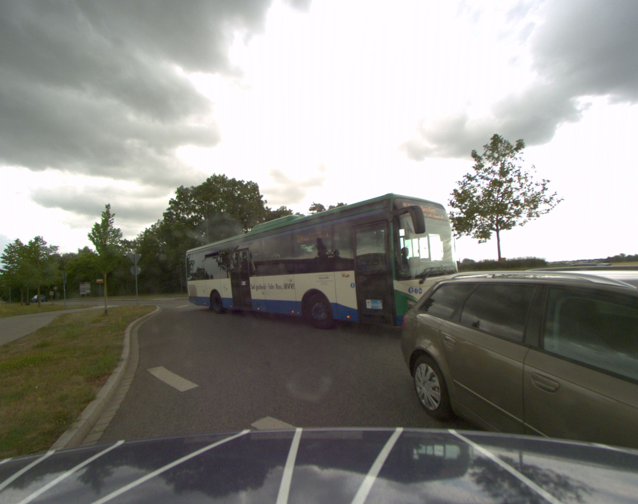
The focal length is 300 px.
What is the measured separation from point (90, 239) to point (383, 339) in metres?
13.4

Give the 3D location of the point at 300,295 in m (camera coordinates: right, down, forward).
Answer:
(-0.52, 1.19, 7.91)

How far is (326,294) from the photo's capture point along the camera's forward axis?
7.19m

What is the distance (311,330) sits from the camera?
299 inches

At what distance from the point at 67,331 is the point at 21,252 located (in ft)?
67.8

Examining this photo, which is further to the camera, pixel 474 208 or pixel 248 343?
pixel 474 208

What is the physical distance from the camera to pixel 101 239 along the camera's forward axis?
509 inches

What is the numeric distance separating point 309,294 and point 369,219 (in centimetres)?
262

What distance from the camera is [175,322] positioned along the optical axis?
35.8ft

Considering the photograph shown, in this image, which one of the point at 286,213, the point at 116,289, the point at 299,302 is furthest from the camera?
the point at 116,289

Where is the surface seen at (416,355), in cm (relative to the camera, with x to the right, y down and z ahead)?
(98, 106, 301)

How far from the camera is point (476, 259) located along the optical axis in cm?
1934

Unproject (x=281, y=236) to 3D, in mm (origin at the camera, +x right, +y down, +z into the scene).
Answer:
(-1130, -410, 8554)

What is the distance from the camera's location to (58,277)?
2500 cm

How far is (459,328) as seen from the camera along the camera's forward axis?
2625mm

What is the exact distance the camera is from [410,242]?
5.35 m

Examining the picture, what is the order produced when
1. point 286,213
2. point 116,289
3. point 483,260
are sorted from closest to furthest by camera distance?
point 483,260 < point 286,213 < point 116,289

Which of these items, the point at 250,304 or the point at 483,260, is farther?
the point at 483,260

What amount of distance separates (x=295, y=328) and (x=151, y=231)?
60577mm

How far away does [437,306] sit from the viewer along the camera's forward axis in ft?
10.3

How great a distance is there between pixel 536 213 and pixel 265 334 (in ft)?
59.1

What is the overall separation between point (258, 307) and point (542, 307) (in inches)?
327
